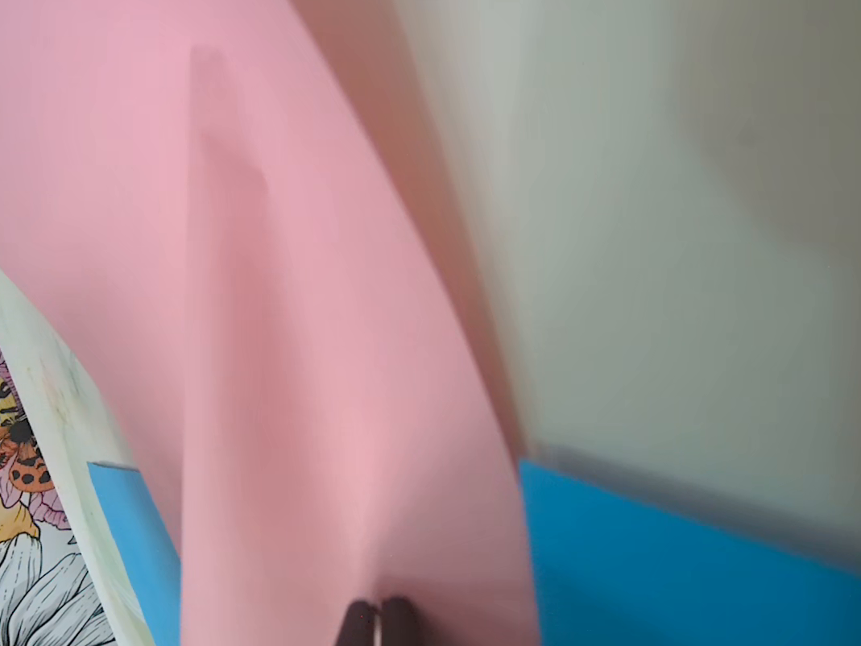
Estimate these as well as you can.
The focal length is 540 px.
Project the fingertip-to-pink sheet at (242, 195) vector onto the approach axis: how long is it? (Unit: millimetres) Just the number.
21
Determine whether the gripper is lined up with the pink sheet to a tolerance of 42 mm. Write 1 for yes and 0 for no.
0
